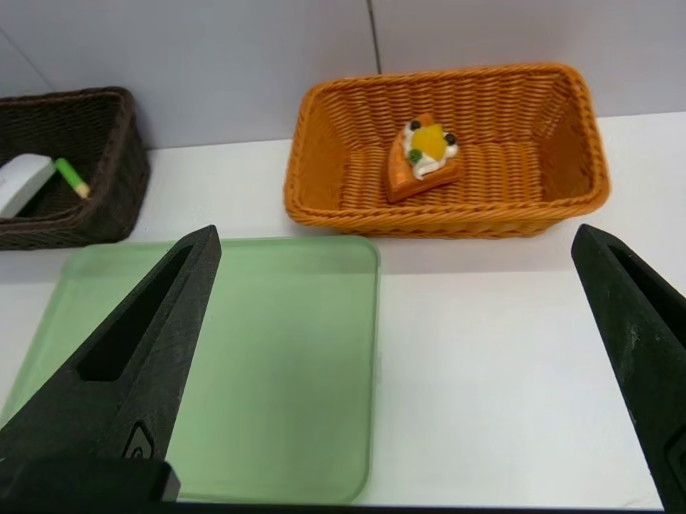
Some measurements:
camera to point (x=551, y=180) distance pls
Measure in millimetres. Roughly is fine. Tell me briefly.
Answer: Around 477 mm.
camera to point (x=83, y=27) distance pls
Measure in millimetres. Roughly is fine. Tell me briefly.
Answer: Around 499 mm.
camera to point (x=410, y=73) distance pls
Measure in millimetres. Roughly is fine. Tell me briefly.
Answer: Around 510 mm.
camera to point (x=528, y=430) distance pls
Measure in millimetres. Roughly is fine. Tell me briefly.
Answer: Around 382 mm.
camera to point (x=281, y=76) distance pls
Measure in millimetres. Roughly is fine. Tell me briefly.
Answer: Around 532 mm.
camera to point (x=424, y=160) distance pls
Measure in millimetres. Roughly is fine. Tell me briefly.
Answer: Around 474 mm.
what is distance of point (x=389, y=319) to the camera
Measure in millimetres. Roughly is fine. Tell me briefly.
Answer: Close to 458 mm.
